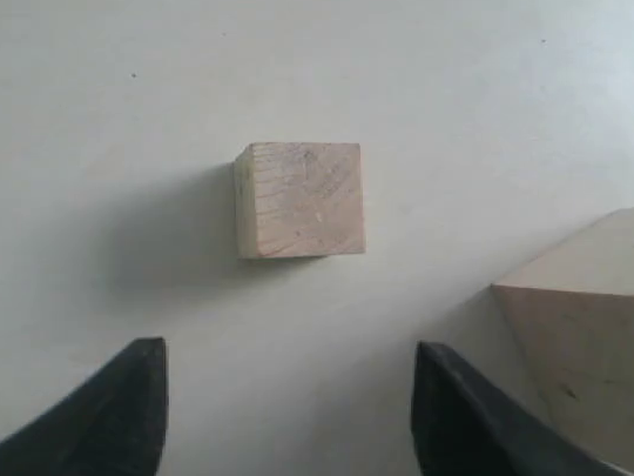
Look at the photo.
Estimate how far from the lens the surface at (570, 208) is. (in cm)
27.2
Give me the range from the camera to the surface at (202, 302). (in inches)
8.6
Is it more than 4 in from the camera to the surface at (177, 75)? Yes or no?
yes
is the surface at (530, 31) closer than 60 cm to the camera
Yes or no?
yes
